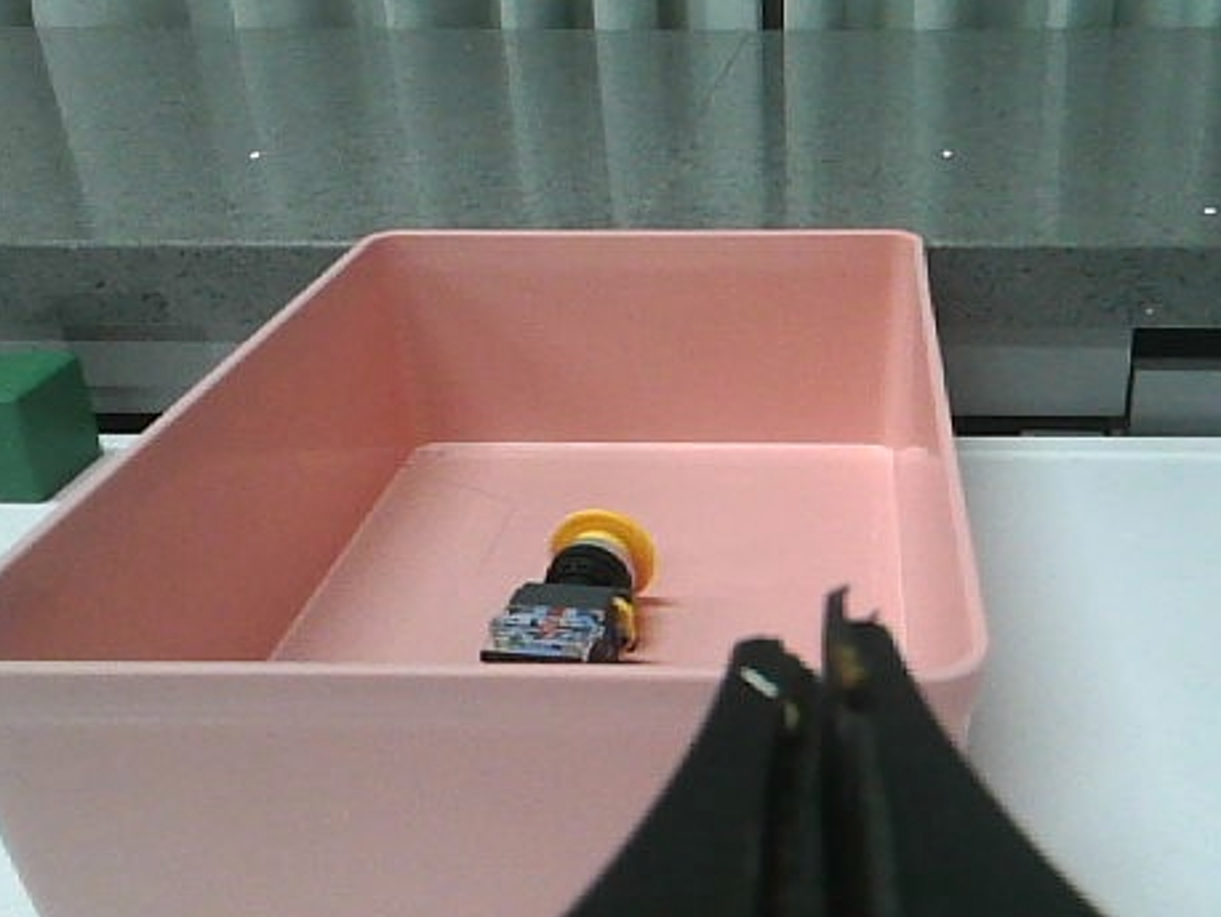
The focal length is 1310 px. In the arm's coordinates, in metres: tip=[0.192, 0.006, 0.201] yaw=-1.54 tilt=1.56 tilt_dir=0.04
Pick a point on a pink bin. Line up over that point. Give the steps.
Pink bin: at (457, 835)
Spot straight below the gripper: below the image
Error right in the image ≈ -0.088 m
Error up in the image ≈ 0.145 m
Image right, in the arm's axes = (cos(yaw), sin(yaw)) = (cos(-1.54), sin(-1.54)) = (0.031, -1.000)
Image up, in the arm's axes = (-sin(yaw), cos(yaw)) = (1.000, 0.031)
Move = error right · image right + error up · image up = -0.088 · (0.031, -1.000) + 0.145 · (1.000, 0.031) = (0.142, 0.092) m
Target = tip + move = (0.192, 0.006) + (0.142, 0.092) = (0.334, 0.098) m
Distance to move = √(0.142² + 0.092²) = 0.169 m
Lined up already (within 0.02 m)? 0.169 ≥ 0.02, so no
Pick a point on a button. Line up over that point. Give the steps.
Button: at (579, 595)
Spot straight below the gripper: below the image
Error right in the image ≈ -0.083 m
Error up in the image ≈ 0.275 m
Image right, in the arm's axes = (cos(yaw), sin(yaw)) = (cos(-1.54), sin(-1.54)) = (0.031, -1.000)
Image up, in the arm's axes = (-sin(yaw), cos(yaw)) = (1.000, 0.031)
Move = error right · image right + error up · image up = -0.083 · (0.031, -1.000) + 0.275 · (1.000, 0.031) = (0.272, 0.092) m
Target = tip + move = (0.192, 0.006) + (0.272, 0.092) = (0.464, 0.098) m
Distance to move = √(0.272² + 0.092²) = 0.287 m
Lined up already (within 0.02 m)? 0.287 ≥ 0.02, so no
